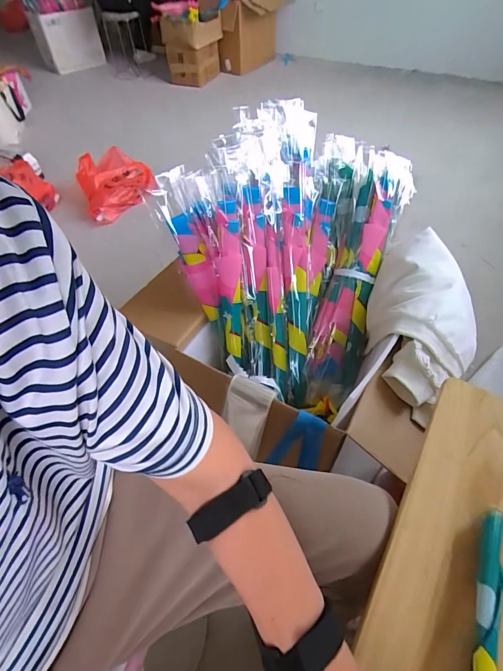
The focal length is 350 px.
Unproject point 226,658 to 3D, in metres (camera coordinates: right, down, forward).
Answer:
(-0.051, 0.661, 0.714)

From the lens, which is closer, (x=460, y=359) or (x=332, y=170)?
(x=460, y=359)

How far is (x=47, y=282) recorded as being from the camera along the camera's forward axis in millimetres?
153

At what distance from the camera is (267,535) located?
0.27m

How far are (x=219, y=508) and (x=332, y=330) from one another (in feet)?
2.25

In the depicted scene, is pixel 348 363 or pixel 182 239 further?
pixel 348 363

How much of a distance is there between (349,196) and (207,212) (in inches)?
14.85

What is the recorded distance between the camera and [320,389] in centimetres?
90.4

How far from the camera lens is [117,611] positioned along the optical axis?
329mm

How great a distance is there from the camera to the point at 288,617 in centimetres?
24.6

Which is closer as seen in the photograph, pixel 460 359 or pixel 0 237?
pixel 0 237

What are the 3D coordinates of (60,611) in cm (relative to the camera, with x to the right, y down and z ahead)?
(-15.9, 22.9, 29.0)

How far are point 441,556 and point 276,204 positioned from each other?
703 mm

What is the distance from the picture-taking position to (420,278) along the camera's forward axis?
0.77m

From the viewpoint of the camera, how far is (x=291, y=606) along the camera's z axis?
24.9 centimetres

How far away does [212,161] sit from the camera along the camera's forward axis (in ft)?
2.58

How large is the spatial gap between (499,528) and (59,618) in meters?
0.42

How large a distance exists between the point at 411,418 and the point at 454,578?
37.1 cm

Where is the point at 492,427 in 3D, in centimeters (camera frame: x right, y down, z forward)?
(31.5, 12.0, 45.6)

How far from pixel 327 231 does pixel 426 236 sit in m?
0.23

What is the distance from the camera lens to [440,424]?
459 mm

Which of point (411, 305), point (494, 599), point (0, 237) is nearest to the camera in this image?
point (0, 237)

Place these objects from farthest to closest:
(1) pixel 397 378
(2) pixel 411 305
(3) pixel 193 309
(3) pixel 193 309, (2) pixel 411 305, (1) pixel 397 378
